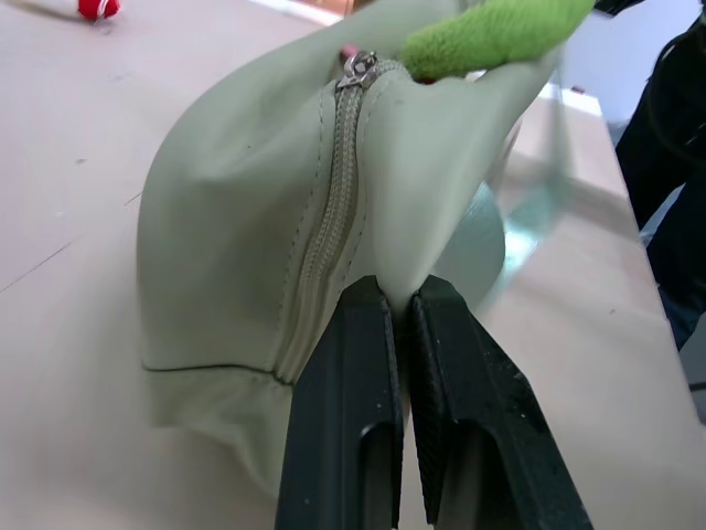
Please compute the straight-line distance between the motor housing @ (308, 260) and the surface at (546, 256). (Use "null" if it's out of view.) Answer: null
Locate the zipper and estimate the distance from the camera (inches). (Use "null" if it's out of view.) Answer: (332, 210), 4.1 inches
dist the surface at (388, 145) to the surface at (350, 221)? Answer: 0.8 inches
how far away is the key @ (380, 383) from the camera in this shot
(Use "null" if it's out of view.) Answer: null
